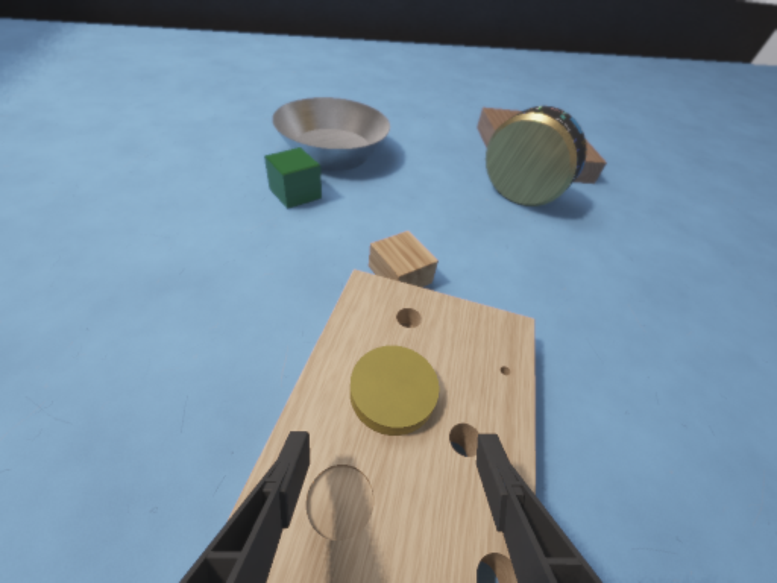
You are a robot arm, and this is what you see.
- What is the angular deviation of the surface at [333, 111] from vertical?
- 32 degrees
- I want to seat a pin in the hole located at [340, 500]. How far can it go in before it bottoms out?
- 3 millimetres
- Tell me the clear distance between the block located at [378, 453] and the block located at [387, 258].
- 6 millimetres
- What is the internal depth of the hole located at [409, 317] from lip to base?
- 16 millimetres
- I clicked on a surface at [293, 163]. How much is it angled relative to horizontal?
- 2 degrees
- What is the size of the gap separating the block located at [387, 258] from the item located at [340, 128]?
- 113 millimetres
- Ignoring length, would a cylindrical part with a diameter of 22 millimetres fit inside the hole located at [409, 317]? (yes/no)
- no
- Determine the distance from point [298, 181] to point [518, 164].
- 201 millimetres
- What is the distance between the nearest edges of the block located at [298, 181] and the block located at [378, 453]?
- 113 millimetres
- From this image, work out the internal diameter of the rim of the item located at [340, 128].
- 116 millimetres
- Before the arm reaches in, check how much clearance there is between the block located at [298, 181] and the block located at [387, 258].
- 95 millimetres
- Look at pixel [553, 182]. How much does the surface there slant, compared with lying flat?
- 89 degrees
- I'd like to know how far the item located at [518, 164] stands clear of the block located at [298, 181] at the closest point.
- 161 millimetres
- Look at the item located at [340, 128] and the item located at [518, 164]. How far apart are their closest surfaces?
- 98 millimetres
